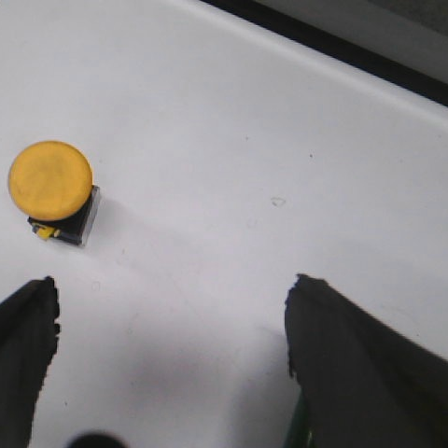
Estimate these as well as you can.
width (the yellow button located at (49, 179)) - 3.8 cm
